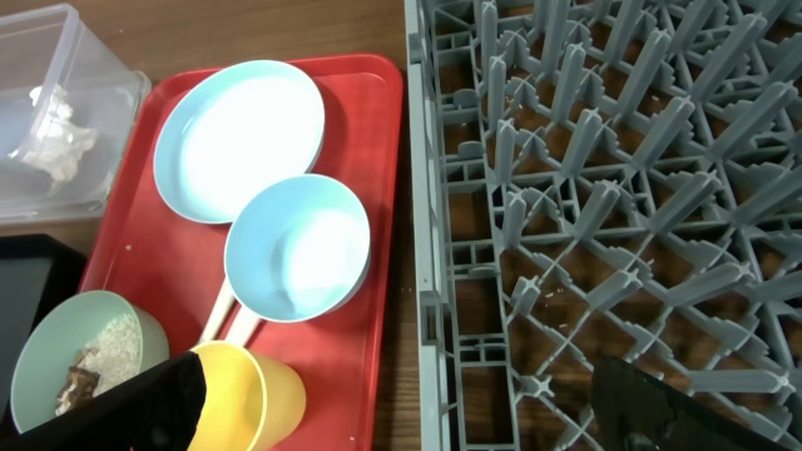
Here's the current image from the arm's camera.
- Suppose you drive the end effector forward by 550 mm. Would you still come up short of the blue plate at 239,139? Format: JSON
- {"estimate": false}
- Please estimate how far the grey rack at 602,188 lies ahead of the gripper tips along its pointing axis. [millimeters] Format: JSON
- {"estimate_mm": 153}
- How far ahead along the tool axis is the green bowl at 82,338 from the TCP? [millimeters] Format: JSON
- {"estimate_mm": 203}
